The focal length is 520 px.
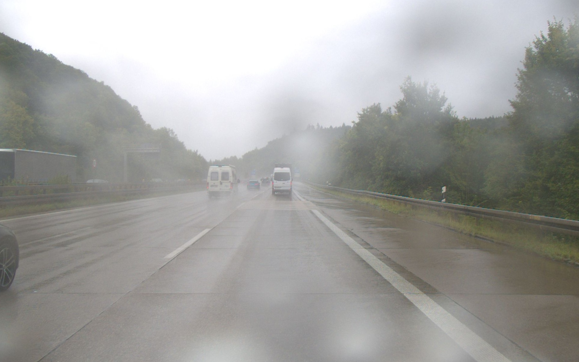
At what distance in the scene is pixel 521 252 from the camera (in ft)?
38.1

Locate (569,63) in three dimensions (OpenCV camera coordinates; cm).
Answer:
(925, -369, 1695)

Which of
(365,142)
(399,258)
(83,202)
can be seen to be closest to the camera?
(399,258)

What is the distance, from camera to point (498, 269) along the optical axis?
8.76 meters

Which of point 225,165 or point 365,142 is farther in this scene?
point 365,142

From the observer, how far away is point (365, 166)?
2482 inches

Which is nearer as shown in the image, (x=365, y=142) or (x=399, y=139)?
(x=399, y=139)

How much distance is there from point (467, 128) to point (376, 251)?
132 feet

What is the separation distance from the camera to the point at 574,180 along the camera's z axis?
16.6m

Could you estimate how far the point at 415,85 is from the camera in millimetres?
43418

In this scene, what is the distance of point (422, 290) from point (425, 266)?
7.01 feet

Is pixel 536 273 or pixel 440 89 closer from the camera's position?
pixel 536 273

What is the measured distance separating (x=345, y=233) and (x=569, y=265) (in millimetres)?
6366

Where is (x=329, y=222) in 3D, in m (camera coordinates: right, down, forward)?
(1.45, 1.45, 18.74)

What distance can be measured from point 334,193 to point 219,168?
57.1 feet

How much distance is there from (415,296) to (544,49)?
15524mm

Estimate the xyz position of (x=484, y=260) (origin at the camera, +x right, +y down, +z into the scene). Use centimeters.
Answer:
(368, 144, 975)

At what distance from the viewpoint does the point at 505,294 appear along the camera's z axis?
6801 mm

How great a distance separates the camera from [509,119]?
21.5 meters

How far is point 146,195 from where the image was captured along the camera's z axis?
137 ft

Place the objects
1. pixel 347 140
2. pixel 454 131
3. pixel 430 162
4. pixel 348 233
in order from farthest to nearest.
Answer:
1. pixel 347 140
2. pixel 454 131
3. pixel 430 162
4. pixel 348 233

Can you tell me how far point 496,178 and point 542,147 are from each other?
2.61 metres

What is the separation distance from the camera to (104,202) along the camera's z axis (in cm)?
3113
